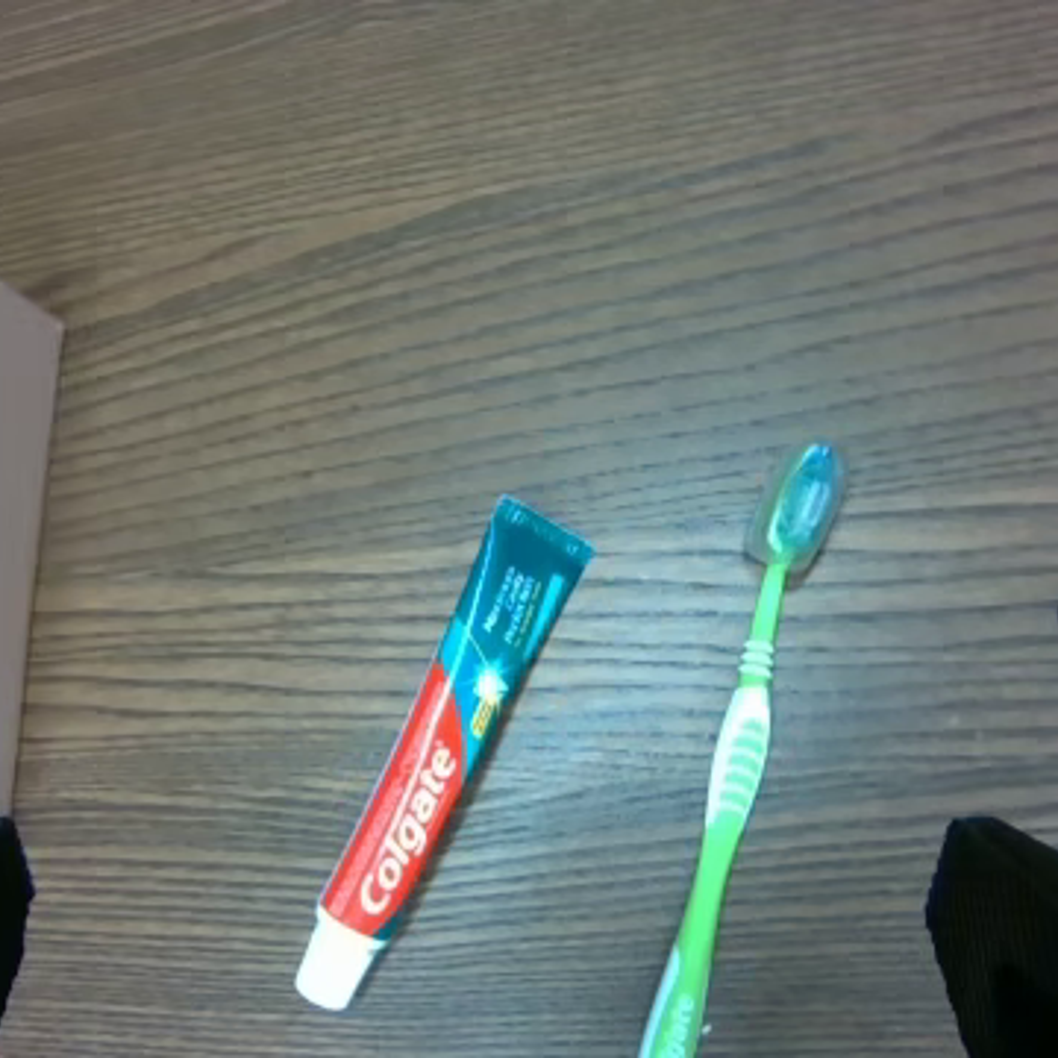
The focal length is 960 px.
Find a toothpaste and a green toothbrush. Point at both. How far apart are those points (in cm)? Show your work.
Toothpaste: pixel (527, 562), depth ~ 27.1 cm
Green toothbrush: pixel (797, 512), depth ~ 25.0 cm
Difference across the image ~ 7.1 cm
Depth difference = 27.1 - 25.0 = 2.1 cm
Straight-line distance = sqrt(difference across the image**2 + depth difference**2) = sqrt(7.1**2 + 2.1**2) = 7.4 cm
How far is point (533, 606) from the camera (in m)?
0.271
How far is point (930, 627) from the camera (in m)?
0.255
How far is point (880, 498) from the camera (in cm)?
26.6
